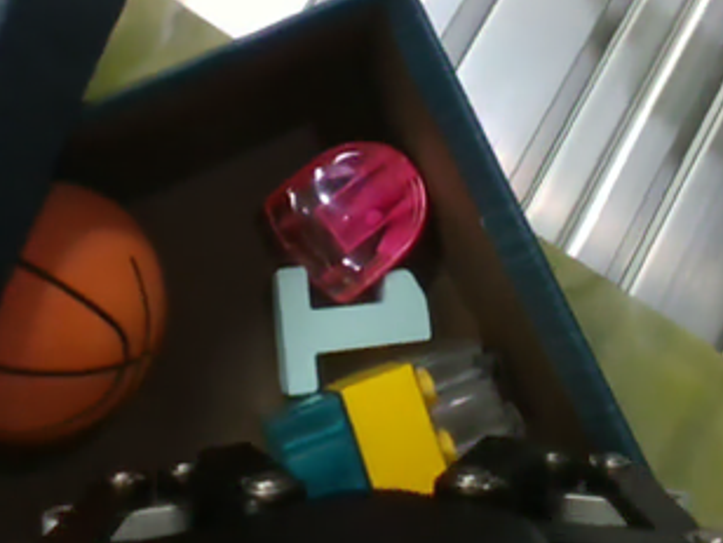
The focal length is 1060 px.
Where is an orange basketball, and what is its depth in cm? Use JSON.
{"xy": [78, 325], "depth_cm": 23.0}
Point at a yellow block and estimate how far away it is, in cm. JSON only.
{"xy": [386, 393], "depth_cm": 26.4}
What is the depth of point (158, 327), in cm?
24.7
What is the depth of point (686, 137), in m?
0.336
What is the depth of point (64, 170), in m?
0.255
